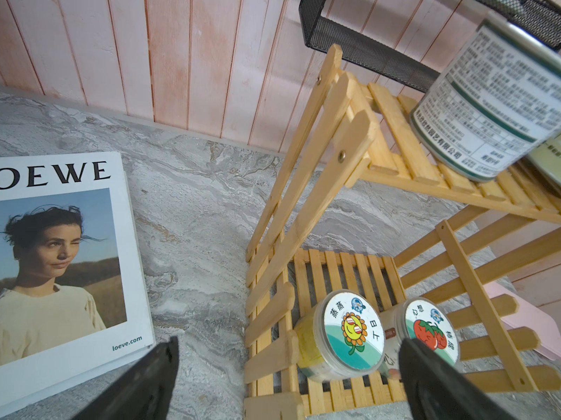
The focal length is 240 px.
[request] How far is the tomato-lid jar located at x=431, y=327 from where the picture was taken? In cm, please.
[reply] 27.8
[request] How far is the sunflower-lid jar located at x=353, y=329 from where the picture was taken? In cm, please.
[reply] 25.0
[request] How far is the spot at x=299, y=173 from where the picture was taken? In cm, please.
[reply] 19.5
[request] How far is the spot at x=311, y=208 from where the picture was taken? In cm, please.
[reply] 16.2
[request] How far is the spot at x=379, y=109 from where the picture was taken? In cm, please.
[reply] 17.7
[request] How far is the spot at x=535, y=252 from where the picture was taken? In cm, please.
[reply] 25.0
